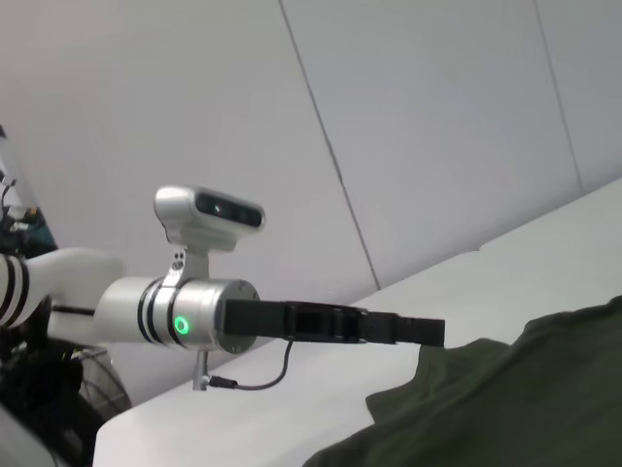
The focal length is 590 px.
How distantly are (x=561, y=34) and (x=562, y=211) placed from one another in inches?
10.97

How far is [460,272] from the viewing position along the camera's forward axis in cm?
85.3

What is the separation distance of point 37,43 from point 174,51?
0.166m

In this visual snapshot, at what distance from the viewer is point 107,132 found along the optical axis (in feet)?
2.560

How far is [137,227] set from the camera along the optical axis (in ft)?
2.665

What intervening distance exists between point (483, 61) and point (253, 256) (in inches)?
18.13

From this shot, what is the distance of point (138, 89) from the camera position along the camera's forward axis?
781mm

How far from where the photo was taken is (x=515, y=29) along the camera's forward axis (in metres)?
0.914

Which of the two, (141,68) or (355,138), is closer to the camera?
(141,68)

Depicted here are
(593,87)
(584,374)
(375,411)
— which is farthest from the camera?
(593,87)

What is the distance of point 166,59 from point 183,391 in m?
0.445

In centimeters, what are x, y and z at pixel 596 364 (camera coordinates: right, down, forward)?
(23.5, 10.8, 50.0)

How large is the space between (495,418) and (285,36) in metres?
0.578

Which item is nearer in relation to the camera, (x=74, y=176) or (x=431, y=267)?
(x=74, y=176)

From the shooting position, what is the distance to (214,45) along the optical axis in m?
0.796

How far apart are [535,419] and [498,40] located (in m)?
0.646

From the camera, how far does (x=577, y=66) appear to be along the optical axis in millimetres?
956

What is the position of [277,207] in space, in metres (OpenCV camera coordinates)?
(-0.057, -0.042, 0.859)

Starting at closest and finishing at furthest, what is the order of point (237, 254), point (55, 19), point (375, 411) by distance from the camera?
1. point (375, 411)
2. point (55, 19)
3. point (237, 254)

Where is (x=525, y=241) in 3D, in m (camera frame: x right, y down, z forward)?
(0.307, 0.008, 0.871)

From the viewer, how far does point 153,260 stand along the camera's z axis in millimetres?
825

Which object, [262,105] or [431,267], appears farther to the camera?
[431,267]

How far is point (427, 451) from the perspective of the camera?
45.5 centimetres
